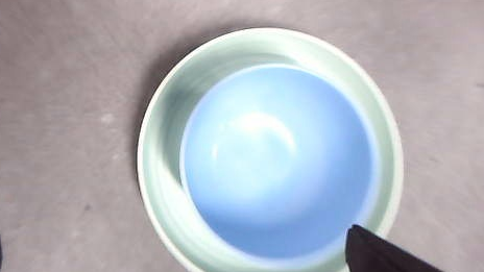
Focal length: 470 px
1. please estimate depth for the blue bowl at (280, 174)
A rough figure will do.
37 cm
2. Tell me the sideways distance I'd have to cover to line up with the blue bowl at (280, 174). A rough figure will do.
Right by 8 cm
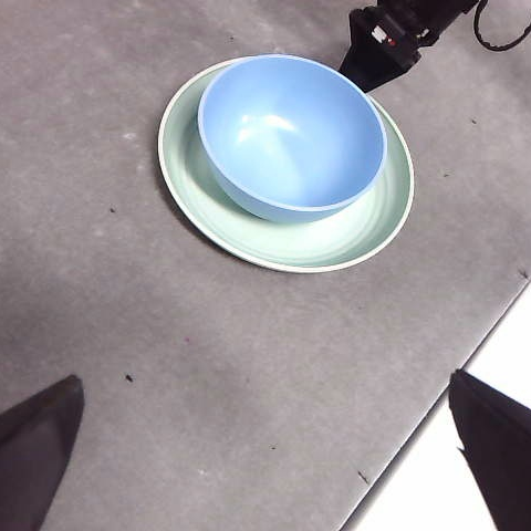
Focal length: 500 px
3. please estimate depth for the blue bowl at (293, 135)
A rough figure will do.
42 cm
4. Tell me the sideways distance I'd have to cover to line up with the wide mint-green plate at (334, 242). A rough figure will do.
Right by 5 cm
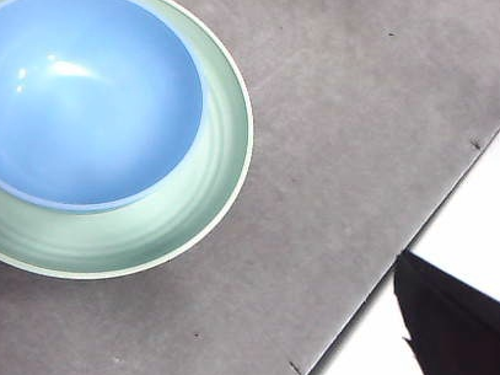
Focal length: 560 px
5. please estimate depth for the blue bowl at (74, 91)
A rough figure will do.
35 cm
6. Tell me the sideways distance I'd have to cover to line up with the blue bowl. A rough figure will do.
Left by 8 cm
